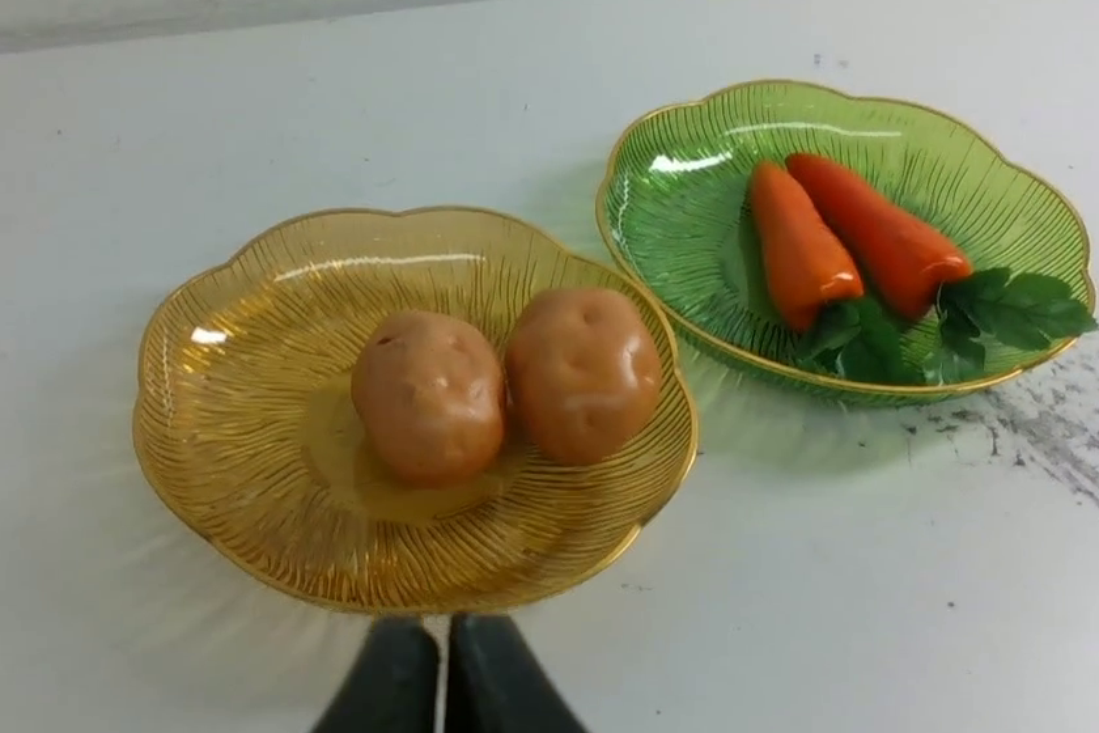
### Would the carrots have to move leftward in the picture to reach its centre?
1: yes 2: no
1

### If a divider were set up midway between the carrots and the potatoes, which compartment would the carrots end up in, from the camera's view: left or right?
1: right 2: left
1

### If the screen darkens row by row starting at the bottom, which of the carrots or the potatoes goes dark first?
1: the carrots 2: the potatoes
2

